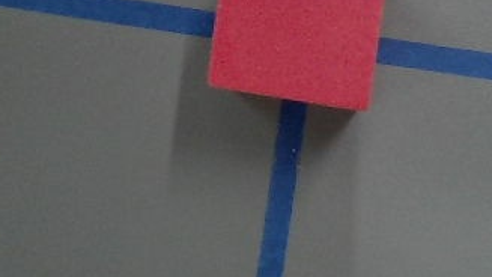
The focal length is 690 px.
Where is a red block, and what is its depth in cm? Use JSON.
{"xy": [301, 3], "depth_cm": 20.6}
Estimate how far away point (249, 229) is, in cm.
25.9
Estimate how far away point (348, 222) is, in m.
0.259
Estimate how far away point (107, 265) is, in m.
0.260
